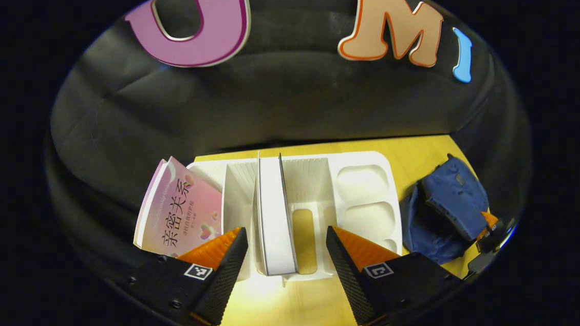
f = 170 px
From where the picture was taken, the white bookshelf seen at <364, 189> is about 23.6 centimetres away.
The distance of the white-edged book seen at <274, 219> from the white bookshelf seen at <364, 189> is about 15.9 centimetres.
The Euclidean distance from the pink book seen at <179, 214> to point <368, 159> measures 31.0 centimetres.
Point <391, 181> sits 22.5 centimetres from the camera.
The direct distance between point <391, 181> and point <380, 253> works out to 17.4 centimetres.
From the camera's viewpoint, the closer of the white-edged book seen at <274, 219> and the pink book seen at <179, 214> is the white-edged book.
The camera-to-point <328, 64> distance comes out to 25.4 centimetres.
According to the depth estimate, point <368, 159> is 25.2 centimetres from the camera.
